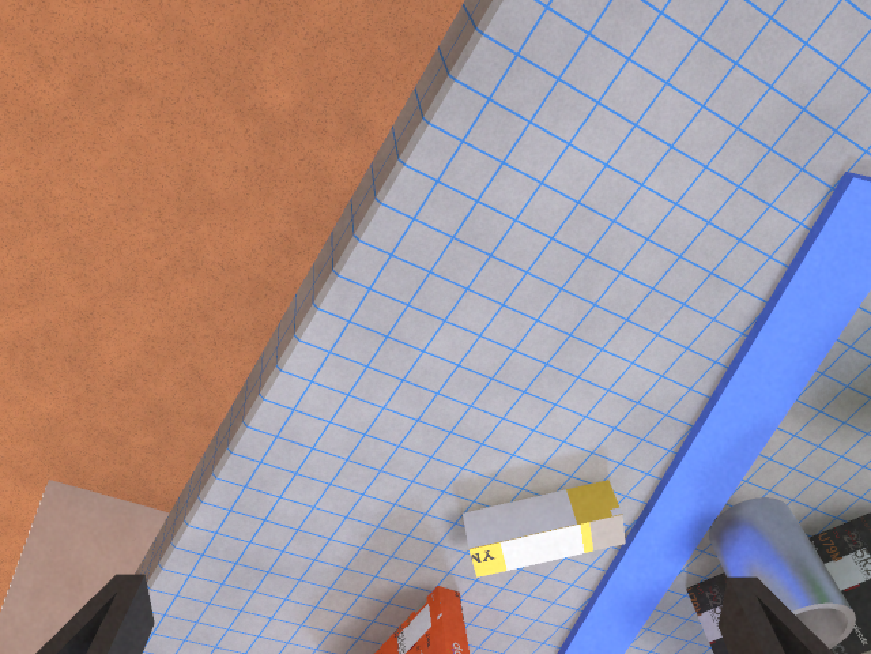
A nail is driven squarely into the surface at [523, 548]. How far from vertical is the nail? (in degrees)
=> 0
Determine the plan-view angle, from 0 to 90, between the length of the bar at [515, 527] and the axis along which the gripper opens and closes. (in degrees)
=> 12
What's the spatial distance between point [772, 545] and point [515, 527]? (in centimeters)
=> 10.9
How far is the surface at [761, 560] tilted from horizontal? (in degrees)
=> 90
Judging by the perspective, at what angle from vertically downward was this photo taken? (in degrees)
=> 37
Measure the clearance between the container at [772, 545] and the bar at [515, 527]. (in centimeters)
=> 5.2
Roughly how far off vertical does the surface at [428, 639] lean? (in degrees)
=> 0
